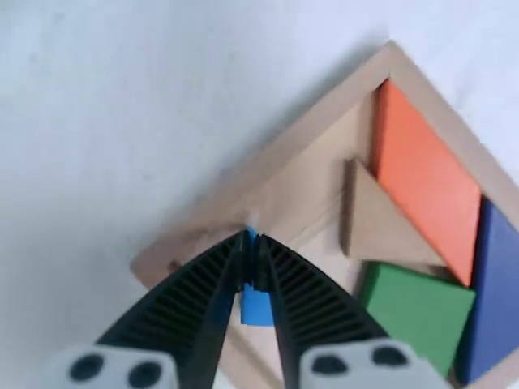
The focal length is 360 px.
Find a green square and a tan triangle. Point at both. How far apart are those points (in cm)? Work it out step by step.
Green square: at (418, 308), depth ≈ 12.4 cm
Tan triangle: at (377, 224), depth ≈ 12.3 cm
Gap in the image plane ≈ 3.2 cm
Depth gap = 12.4 − 12.3 = 0.1 cm
Total distance = √(gap in the image plane² + depth gap²) = √(3.2² + 0.1²) = 3.2 cm
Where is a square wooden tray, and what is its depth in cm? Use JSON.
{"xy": [305, 134], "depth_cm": 12.3}
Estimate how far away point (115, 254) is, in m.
0.130
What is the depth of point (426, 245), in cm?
12.4
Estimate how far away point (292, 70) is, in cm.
12.4
